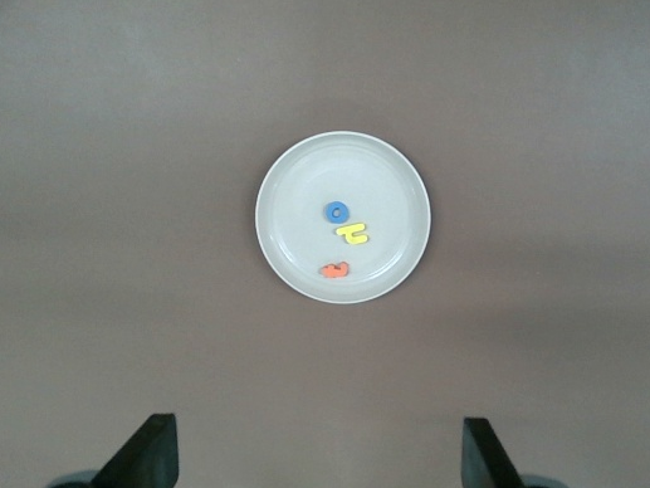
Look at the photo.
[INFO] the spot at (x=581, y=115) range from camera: 21 in
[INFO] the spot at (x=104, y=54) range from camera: 22 in
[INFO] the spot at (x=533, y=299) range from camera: 23 in
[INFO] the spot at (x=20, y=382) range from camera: 26 in
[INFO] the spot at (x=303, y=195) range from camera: 23 in
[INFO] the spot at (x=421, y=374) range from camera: 24 in
